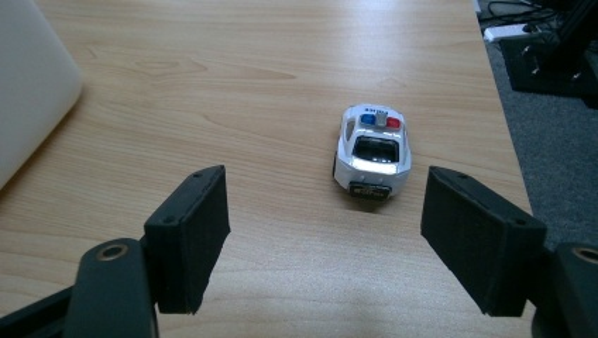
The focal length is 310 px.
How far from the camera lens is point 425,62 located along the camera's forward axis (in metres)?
0.25

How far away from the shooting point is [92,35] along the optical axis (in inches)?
10.87

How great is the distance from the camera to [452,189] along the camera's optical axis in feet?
0.28

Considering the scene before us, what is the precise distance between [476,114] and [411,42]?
0.292 ft

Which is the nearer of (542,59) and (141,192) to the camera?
(141,192)

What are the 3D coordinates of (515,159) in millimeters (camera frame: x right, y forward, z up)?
(137, 193, 5)

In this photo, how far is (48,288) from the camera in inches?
6.03

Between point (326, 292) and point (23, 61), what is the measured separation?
0.21 m

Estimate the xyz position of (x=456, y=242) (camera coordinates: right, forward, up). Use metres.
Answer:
(0.043, 0.083, -0.020)

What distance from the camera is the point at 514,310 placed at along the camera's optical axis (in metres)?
0.07

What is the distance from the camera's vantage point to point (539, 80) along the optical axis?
1.14 metres

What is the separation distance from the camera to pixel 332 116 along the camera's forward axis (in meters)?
0.21

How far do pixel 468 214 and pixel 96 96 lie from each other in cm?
25.8

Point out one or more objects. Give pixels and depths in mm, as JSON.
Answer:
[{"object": "small white toy police car", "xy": [373, 154], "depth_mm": 163}]

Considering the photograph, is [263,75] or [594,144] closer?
[263,75]

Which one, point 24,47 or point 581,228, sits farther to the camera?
point 581,228

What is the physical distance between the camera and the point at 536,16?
1389 millimetres

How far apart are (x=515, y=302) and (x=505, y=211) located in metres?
0.02
